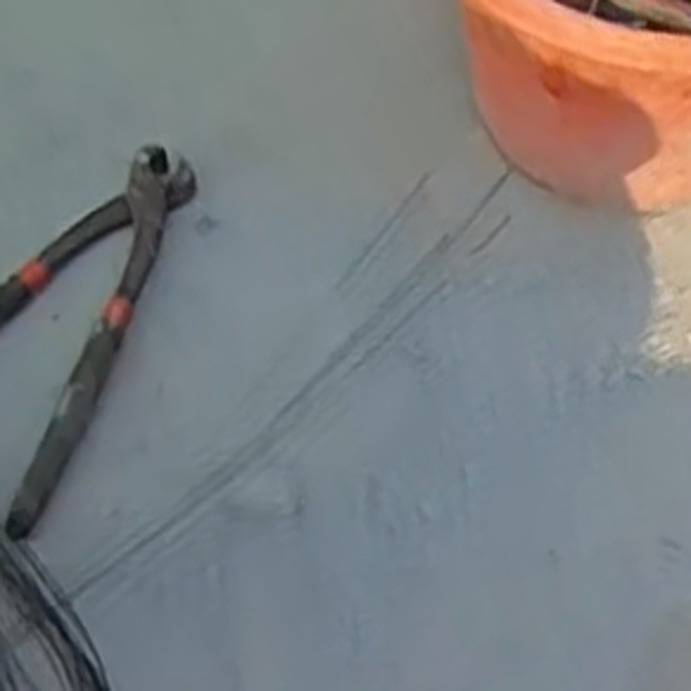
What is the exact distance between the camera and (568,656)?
0.619m

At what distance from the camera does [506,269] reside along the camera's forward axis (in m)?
0.746

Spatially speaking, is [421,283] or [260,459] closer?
[260,459]

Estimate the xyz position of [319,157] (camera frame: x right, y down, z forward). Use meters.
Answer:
(-0.014, -0.100, 0.806)

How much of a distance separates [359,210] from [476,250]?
7.2 cm

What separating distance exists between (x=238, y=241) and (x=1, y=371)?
0.141 meters

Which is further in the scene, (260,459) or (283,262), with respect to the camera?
(283,262)

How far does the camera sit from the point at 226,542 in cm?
65.6

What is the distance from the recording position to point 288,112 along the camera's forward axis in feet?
2.623

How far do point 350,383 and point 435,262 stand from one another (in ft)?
0.282

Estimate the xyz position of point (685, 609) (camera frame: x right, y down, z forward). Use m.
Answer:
(0.147, 0.114, 0.626)

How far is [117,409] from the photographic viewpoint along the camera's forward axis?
2.394ft

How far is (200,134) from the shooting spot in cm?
78.6

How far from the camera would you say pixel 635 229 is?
0.754 m

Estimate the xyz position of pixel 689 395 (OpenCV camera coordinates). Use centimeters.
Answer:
(16.4, 2.4, 70.0)

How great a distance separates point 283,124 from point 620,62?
23.3 centimetres

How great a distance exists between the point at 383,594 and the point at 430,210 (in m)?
0.228

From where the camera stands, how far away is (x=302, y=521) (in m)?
0.665

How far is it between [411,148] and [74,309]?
200 mm

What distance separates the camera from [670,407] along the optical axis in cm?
69.6
